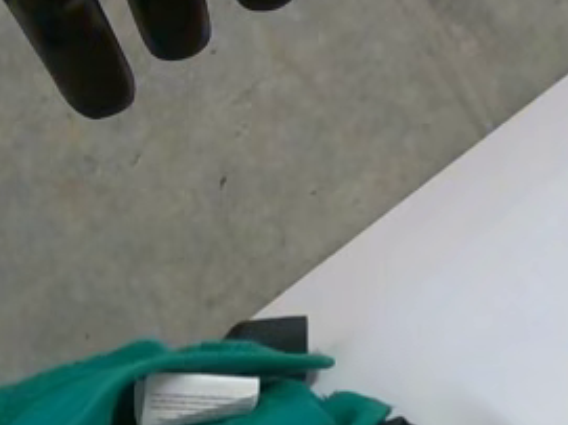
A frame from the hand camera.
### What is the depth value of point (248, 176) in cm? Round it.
67 cm

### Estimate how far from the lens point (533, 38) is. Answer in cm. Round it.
69 cm

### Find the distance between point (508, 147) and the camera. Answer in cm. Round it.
63 cm

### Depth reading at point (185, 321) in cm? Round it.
67 cm

